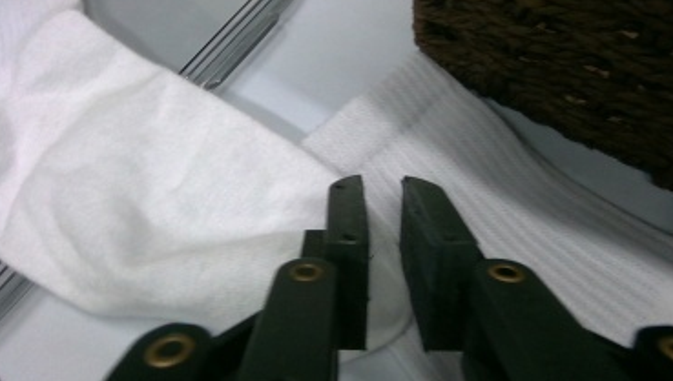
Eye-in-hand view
Query: What's the z-distance of point (444, 329) from the camera? Measure in centimeters. Roughly is fine. Answer in JSON.
Result: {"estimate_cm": 7}
Query: What's the z-distance of point (26, 141) from the camera? Measure in centimeters. Roughly is fine. Answer in JSON.
Result: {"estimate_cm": 13}
Query: What's the z-distance of point (33, 168) from the camera? Measure in centimeters. Roughly is fine. Answer in JSON.
Result: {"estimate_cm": 12}
Query: What's the z-distance of point (152, 296) from the camera? Measure in centimeters. Roughly is fine. Answer in JSON.
Result: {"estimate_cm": 9}
Query: What's the z-distance of point (345, 281) from the camera? Measure in centimeters. Roughly is fine. Answer in JSON.
Result: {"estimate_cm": 7}
Query: What's the z-distance of point (314, 37) from the camera? Measure in centimeters. Roughly is fine. Answer in JSON.
Result: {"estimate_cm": 15}
